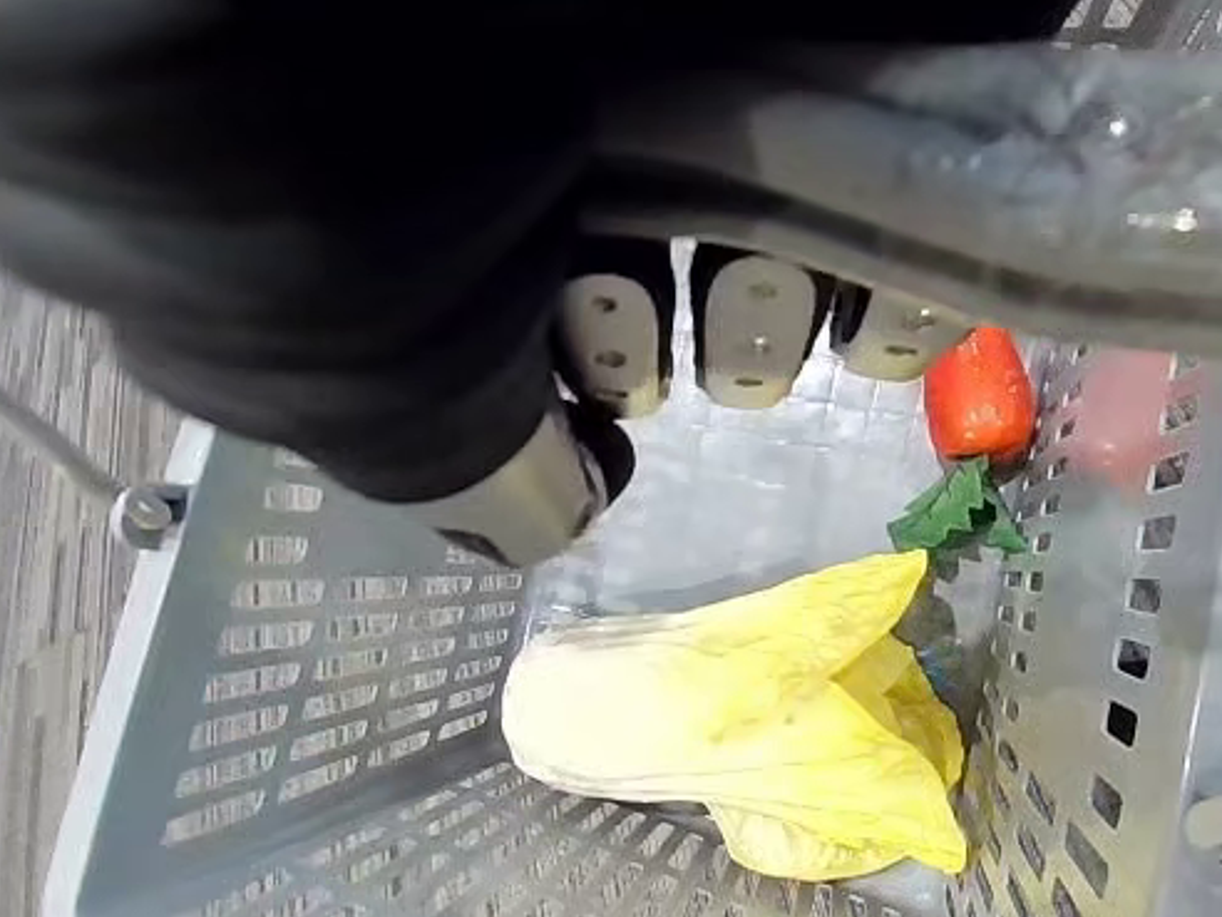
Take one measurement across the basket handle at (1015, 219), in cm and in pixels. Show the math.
Actual size ~ 2.0 cm
Edges: (1012, 326), (1020, 45)
Size in the image = sqrt((1020 - 1012)**2 + (326 - 45)**2) = 281 px
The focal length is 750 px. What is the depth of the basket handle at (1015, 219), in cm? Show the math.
Distance = focal length * actual size / size in the image = 750 * 2.0 / 281 = 5.3 cm
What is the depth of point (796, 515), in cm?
39.6
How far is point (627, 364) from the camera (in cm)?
10.0
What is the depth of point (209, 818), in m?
0.25
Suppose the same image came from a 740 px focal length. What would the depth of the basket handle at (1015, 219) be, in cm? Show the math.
Distance = focal length * actual size / size in the image = 740 * 2.0 / 281 = 5.3 cm
